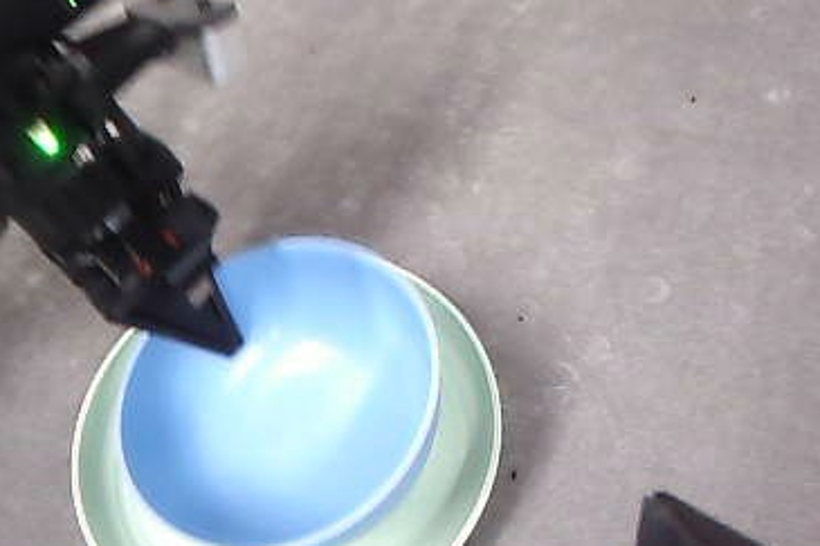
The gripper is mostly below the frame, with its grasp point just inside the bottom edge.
To grasp the plate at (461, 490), the jaws have to slide right.
The bowl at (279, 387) lies roughly 34.9cm from the fingertips.
The approach depth from the fingertips to the plate is about 27.5cm.
